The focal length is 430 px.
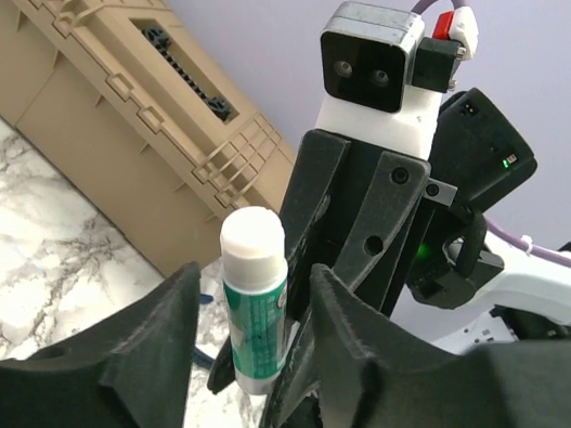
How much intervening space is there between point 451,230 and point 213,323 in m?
0.443

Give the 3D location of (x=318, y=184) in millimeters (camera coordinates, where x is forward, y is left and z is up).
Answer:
(198, -15, 13)

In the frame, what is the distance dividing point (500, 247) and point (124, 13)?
0.480 meters

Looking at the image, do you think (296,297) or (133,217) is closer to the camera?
(296,297)

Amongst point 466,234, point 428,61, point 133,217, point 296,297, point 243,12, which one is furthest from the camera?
point 243,12

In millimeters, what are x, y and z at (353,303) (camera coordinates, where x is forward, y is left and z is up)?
(105, -17, -22)

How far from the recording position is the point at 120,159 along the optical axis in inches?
20.99

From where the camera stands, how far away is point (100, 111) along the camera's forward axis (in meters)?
0.508

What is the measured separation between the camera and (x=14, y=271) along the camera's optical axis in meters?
0.441

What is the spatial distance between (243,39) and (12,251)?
18.31 inches

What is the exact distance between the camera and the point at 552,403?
3.1cm

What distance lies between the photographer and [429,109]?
20.7 centimetres

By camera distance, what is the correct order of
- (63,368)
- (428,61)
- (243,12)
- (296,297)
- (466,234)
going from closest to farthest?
1. (63,368)
2. (428,61)
3. (296,297)
4. (466,234)
5. (243,12)

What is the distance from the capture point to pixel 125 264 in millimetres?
570

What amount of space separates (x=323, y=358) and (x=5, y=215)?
0.484 meters

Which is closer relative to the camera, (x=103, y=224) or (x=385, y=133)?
(x=385, y=133)

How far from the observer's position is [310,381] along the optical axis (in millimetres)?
179

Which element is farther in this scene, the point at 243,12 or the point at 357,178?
the point at 243,12

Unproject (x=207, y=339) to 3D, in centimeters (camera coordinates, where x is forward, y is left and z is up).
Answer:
(60.5, 11.2, -18.1)

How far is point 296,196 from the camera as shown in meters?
0.199

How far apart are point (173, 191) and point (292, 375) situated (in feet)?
1.362

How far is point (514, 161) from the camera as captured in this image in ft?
0.842

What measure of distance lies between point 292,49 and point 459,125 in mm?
487
